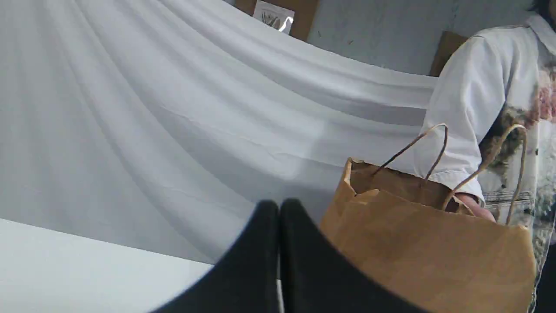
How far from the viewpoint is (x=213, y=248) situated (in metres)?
1.334

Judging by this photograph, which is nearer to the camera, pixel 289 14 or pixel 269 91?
pixel 269 91

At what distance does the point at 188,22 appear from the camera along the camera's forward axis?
3.998 ft

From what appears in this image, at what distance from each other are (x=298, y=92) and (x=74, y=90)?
0.699m

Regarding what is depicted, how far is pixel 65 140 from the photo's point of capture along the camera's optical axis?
47.96 inches

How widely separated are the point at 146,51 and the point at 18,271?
31.94 inches

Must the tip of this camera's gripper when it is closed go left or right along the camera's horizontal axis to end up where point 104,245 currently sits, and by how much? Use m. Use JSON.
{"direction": "left", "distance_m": 0.289}

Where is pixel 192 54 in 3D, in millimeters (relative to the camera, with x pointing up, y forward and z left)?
(253, 1247, 258)

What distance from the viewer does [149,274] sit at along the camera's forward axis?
2.032ft

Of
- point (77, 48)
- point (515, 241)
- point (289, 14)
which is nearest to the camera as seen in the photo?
point (515, 241)

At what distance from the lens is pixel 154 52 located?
1222mm

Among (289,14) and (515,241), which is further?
(289,14)

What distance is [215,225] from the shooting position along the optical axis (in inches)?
52.05

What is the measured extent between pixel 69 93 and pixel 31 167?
9.94 inches

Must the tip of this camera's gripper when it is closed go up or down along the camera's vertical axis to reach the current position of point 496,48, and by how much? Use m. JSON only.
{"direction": "up", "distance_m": 0.203}

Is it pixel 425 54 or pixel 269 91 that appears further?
pixel 425 54

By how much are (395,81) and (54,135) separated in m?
1.093

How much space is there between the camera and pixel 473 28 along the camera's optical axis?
369.3cm

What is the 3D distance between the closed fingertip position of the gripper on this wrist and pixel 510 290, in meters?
0.387

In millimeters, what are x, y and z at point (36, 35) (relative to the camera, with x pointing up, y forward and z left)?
(287, 1151, 691)

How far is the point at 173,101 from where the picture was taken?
1.240 metres

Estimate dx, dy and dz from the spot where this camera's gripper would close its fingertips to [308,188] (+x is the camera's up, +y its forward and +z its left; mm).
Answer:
(-154, 1180, -115)

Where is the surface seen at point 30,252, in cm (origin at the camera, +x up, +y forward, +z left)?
(-17.7, 58.6, 36.1)

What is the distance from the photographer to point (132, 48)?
47.25 inches

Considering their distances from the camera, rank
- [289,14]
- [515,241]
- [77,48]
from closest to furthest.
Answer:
[515,241]
[77,48]
[289,14]

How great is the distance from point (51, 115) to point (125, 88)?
23.2 cm

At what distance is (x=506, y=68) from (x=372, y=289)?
2.884 ft
